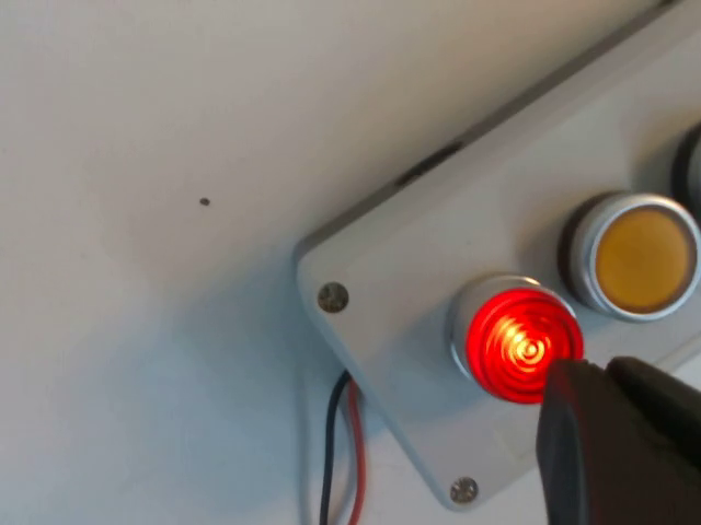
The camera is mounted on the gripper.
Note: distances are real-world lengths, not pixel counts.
What is the Euclidean distance between the spot at pixel (644, 312) and the spot at pixel (336, 444)? No need to be exact.
about 12 cm

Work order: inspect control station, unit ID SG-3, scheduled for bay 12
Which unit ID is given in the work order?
SG-3

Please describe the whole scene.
A light grey control box sits at an angle on a pale surface, with a glowing red light, a yellow-orange round button and part of another round fitting at the edge. A black wire and a red wire come out from under the box. Dark gripper parts reach in from the lower right.

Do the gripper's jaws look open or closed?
The gripper looks closed or nearly so, though only part of it is in view.

Roughly how far is the spot at pixel (401, 82) from the lit button located at (523, 343) in the actual scene? No need to be exact.
about 11 cm

Depth check: is the spot at pixel (336, 444) in front of the spot at pixel (644, 312) from the camera's point of view?
no

Depth comparison between the spot at pixel (450, 102) and the spot at pixel (459, 244): which is farther?
the spot at pixel (450, 102)

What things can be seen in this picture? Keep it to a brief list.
Control box, round buttons or lamps, screws, two wires, dark gripper

